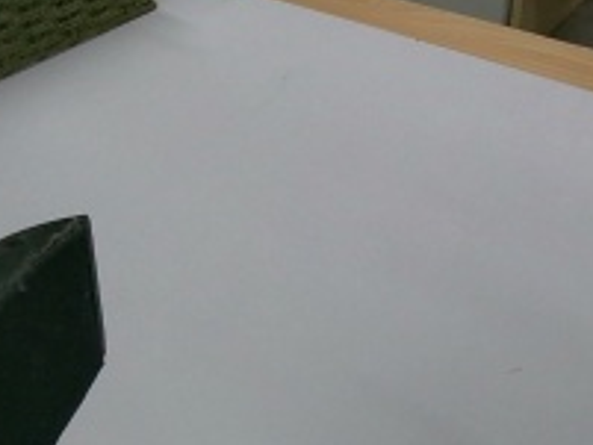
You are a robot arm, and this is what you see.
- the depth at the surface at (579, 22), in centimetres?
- Somewhere near 173.4 cm.
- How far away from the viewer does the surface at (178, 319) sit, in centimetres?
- Depth: 29.0 cm.
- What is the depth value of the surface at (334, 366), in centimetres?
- Close to 26.3 cm.
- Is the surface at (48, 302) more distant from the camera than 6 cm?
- Yes.
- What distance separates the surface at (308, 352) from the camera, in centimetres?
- Its depth is about 27.0 cm.
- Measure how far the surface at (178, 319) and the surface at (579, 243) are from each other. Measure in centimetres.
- Roughly 19.1 cm in a straight line.
